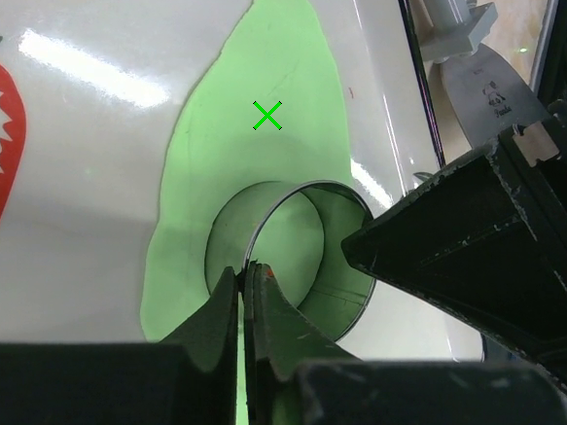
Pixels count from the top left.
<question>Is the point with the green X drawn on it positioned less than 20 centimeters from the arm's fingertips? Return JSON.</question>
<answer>{"result": true}</answer>
